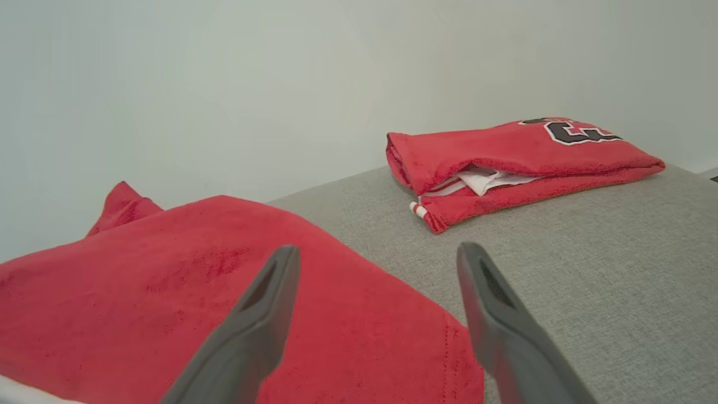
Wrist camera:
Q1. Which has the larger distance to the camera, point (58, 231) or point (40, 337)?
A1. point (58, 231)

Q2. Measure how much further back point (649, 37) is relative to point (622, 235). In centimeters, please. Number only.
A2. 38.4

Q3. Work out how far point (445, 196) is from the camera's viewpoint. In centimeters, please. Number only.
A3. 33.2

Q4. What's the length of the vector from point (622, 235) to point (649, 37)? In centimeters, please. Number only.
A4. 57.2

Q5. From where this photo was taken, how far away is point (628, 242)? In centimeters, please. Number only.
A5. 25.2

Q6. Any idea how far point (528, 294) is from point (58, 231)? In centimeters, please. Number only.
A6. 69.3

